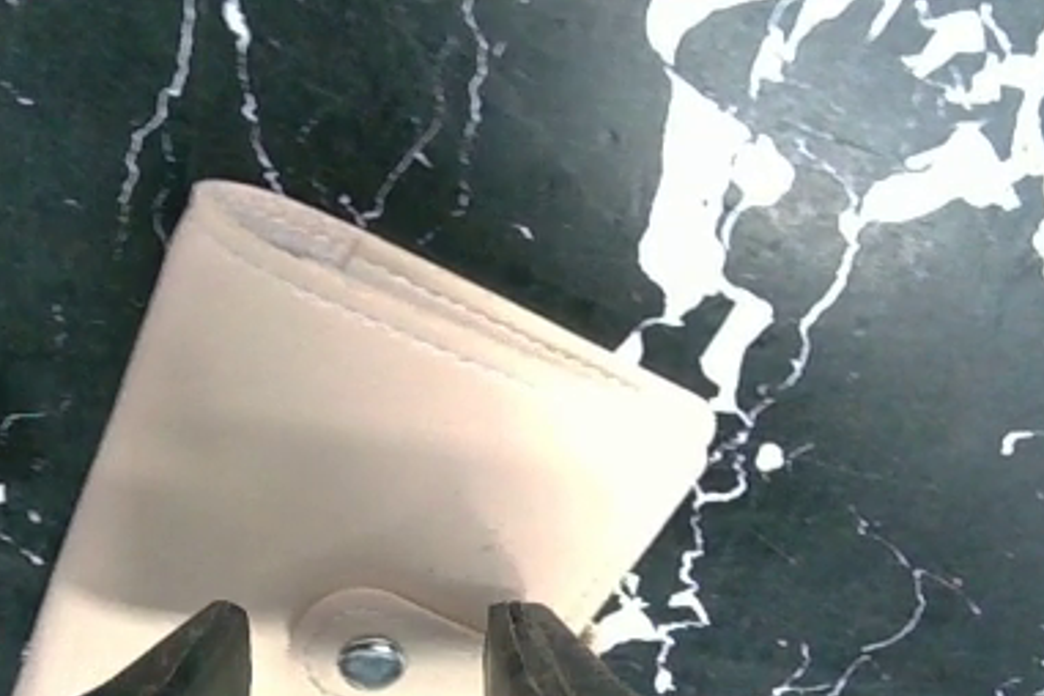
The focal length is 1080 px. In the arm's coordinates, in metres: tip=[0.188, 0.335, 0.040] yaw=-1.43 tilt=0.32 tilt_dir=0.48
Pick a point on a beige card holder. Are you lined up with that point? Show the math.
Beige card holder: at (357, 450)
Where the gripper would land: (373, 585)
Gap right in the image ≈ -0.002 m
Gap up in the image ≈ 0.021 m
Image right, in the arm's axes = (cos(yaw), sin(yaw)) = (cos(-1.43), sin(-1.43)) = (0.140, -0.990)
Image up, in the arm's axes = (-sin(yaw), cos(yaw)) = (0.990, 0.140)
Move = gap right × image right + gap up × image up = -0.002 × (0.140, -0.990) + 0.021 × (0.990, 0.140) = (0.021, 0.005) m
Target = tip + move = (0.188, 0.335) + (0.021, 0.005) = (0.209, 0.340) m
Length of the move = √(0.021² + 0.005²) = 0.022 m
Lined up (within 0.02 m)? 0.022 ≥ 0.02, so no
